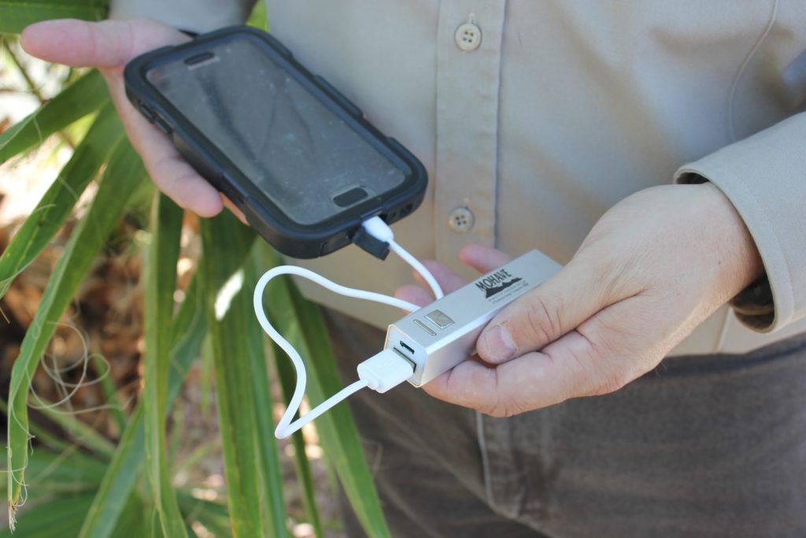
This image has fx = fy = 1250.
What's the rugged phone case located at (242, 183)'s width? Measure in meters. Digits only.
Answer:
0.070
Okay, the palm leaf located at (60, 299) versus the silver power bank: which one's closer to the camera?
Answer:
silver power bank
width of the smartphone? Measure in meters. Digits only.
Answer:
0.071
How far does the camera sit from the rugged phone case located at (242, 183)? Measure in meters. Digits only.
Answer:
0.566
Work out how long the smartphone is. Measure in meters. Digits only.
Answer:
0.143
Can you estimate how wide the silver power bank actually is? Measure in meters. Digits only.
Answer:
0.021
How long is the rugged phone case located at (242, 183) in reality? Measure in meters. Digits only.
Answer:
0.143
